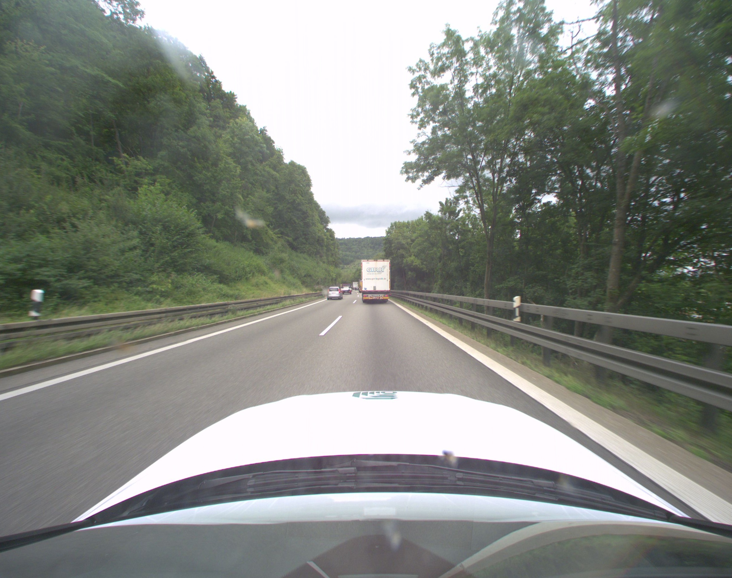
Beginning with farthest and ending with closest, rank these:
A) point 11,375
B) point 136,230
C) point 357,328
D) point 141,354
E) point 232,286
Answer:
point 232,286 > point 136,230 > point 357,328 > point 141,354 > point 11,375

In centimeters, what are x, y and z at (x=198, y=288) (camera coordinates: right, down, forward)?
(-984, 8, 1564)

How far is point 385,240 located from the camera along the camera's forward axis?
183 ft

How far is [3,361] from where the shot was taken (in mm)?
5004

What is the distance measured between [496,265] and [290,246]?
43109 mm

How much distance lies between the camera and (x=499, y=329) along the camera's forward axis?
22.2 ft

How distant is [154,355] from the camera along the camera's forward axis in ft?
20.3

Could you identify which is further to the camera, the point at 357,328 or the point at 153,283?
the point at 153,283

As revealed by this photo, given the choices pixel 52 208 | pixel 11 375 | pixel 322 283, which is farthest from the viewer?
pixel 322 283

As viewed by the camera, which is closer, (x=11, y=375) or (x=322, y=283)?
(x=11, y=375)

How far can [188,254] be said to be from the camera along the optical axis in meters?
17.1

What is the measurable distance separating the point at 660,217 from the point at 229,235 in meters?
37.1

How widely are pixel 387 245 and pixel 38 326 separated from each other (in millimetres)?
50864

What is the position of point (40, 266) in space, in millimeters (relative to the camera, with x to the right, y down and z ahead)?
(-11204, -687, 9291)

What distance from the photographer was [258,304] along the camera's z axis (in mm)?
17076

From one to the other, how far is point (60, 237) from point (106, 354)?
10610 mm

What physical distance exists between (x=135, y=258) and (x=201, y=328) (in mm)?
6462

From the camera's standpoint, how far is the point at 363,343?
7.33m

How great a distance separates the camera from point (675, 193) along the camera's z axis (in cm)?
867

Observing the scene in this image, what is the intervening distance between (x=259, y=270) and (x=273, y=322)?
17.6 m

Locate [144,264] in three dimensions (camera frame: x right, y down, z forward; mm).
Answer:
(-12001, -1206, 14527)

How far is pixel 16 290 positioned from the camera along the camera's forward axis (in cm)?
880

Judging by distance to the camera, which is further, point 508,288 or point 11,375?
point 508,288
